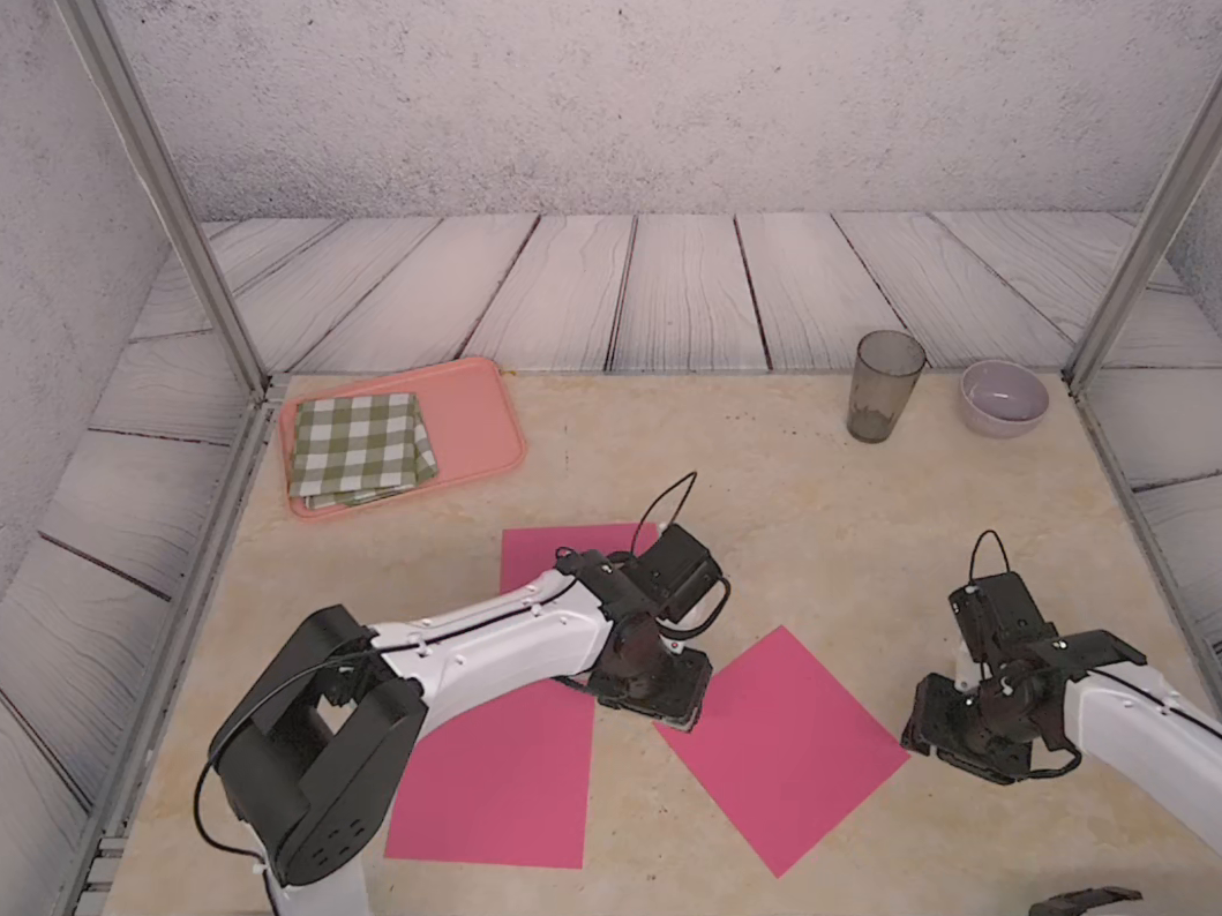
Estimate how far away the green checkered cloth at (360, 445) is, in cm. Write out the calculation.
Edge pixels: (295, 458), (426, 432)
Real size: about 17.3 cm
Apparent size = sqrt((426 - 295)^2 + (458 - 432)^2) = 134 px
Focal length: about 870 px
Distance from the camera = focal length * real size / apparent size = 870 * 17.3 / 134 = 112.3 cm
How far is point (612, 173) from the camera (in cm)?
104.4
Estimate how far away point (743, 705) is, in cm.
96.3
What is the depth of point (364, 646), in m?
0.501
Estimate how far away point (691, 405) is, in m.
1.218
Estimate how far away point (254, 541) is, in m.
1.070
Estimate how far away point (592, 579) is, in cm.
64.8
